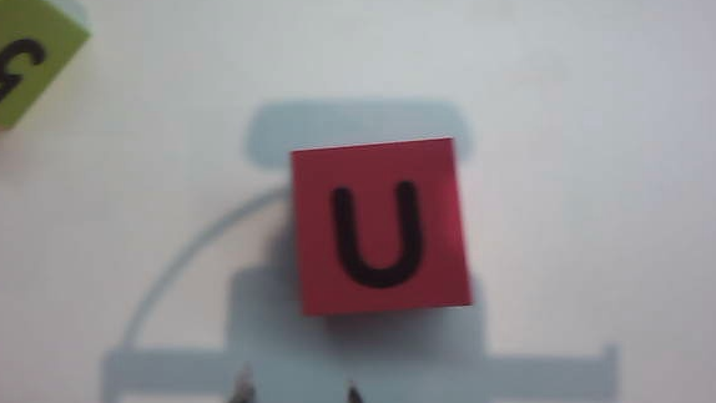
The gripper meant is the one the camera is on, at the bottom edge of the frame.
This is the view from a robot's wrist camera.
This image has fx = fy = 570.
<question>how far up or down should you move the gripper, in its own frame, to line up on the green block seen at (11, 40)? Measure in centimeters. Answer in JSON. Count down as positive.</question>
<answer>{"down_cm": -1.8}</answer>
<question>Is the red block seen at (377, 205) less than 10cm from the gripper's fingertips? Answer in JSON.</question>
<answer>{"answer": true}</answer>
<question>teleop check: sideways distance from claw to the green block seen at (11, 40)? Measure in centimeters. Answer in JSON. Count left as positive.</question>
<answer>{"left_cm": 11.4}</answer>
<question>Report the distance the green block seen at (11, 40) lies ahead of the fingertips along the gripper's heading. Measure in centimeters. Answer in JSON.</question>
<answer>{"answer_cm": 13.3}</answer>
